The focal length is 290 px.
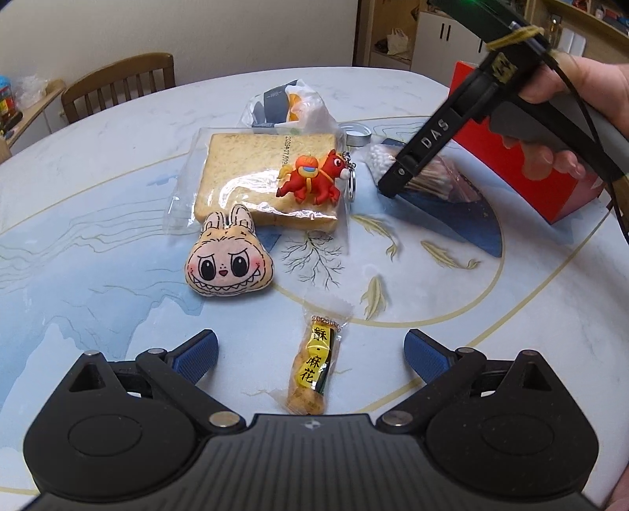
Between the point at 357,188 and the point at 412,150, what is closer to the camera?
the point at 412,150

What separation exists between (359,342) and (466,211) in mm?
167

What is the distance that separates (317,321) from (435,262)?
0.105m

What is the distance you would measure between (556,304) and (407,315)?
142 mm

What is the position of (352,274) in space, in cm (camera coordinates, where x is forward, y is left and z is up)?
(18.9, -2.7, -0.8)

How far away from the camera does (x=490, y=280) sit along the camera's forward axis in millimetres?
191

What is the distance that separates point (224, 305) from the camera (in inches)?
6.70

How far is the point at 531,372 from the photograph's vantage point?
73 millimetres

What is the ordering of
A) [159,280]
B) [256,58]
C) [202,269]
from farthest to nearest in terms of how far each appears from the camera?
[256,58] > [159,280] > [202,269]

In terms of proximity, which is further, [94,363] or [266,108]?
[266,108]

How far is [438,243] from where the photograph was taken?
21.1 cm

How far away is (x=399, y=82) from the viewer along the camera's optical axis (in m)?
0.499

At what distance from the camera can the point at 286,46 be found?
1.008 metres

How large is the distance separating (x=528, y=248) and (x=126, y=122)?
54.5cm

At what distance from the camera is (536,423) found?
46 millimetres

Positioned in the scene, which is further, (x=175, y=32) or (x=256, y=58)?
(x=256, y=58)

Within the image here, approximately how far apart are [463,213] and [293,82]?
0.212 meters

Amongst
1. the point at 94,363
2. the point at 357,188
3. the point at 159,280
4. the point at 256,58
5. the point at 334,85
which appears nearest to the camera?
the point at 94,363

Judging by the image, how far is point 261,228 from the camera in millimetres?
209

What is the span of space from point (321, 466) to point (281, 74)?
59.0 centimetres

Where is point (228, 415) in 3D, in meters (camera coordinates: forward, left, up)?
(0.061, 0.020, -0.036)

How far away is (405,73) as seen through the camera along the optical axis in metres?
0.570

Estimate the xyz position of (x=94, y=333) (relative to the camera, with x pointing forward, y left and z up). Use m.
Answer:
(0.148, 0.140, -0.046)
